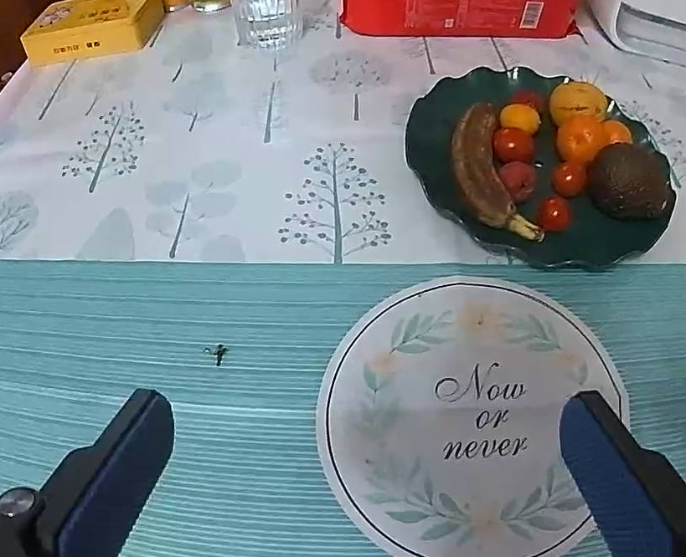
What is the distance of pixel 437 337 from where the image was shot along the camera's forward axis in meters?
0.334

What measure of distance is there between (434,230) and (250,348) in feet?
0.530

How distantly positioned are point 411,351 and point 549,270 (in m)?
0.125

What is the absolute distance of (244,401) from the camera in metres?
0.313

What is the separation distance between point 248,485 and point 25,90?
552 mm

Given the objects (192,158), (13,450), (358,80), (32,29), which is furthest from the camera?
(32,29)

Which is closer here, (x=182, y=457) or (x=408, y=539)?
(x=408, y=539)

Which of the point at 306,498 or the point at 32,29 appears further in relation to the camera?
the point at 32,29

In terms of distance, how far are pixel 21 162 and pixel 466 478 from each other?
19.64 inches

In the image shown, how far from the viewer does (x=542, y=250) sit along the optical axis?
0.344 meters

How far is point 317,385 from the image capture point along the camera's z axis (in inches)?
12.52

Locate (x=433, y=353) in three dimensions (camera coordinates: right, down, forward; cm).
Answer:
(5.8, 4.9, 32.8)

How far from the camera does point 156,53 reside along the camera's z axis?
546mm

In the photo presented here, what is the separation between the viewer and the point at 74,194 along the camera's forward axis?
1.375ft

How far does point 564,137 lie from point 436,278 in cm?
17.0

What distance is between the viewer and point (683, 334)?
0.323 meters

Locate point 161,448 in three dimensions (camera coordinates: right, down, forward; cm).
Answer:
(-4.1, 3.8, 10.6)

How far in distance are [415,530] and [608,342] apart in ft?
0.605

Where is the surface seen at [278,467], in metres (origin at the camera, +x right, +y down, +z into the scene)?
(-0.039, 0.112, 0.290)

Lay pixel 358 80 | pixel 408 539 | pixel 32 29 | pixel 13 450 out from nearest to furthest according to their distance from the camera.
pixel 408 539 < pixel 13 450 < pixel 358 80 < pixel 32 29

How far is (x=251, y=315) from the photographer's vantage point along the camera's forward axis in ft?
1.139

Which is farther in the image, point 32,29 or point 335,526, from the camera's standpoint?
point 32,29

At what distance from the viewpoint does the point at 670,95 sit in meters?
0.486
